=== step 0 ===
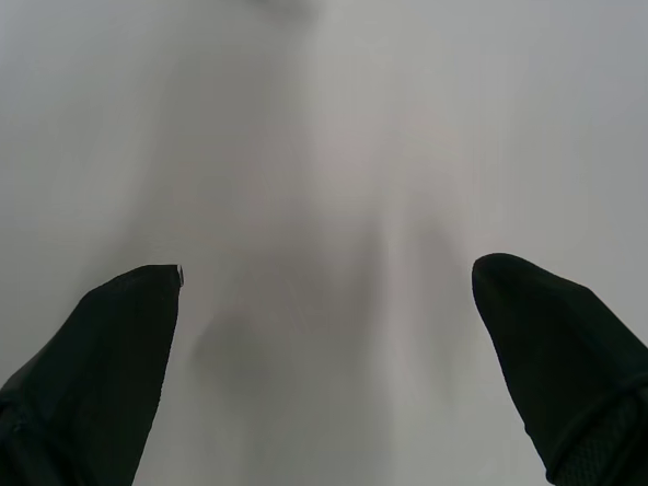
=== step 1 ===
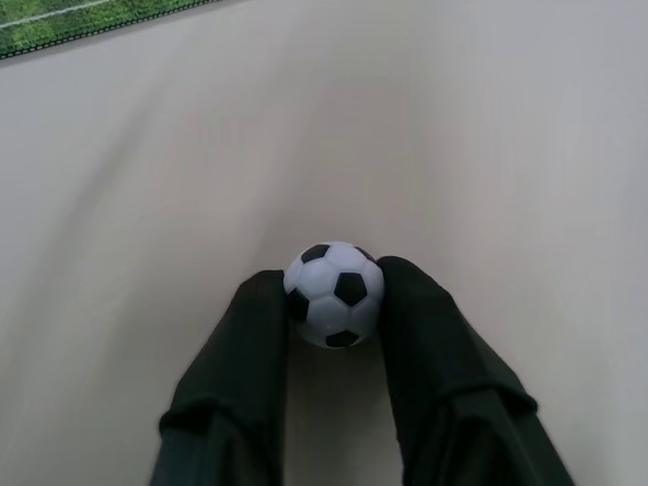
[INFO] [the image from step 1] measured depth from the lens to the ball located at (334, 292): 3.3 in
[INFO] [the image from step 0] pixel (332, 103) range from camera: 6.2 in
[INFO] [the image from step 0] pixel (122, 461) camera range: 2.7 in
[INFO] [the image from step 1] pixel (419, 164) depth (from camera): 5.1 in
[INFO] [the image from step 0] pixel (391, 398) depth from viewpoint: 4.7 in
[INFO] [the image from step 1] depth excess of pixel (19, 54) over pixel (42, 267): 1.4 in
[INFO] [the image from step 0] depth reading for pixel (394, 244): 5.5 in
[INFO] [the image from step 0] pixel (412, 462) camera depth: 4.4 in
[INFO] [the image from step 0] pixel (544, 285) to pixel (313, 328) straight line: 2.6 in
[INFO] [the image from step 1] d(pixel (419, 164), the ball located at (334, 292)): 2.4 in
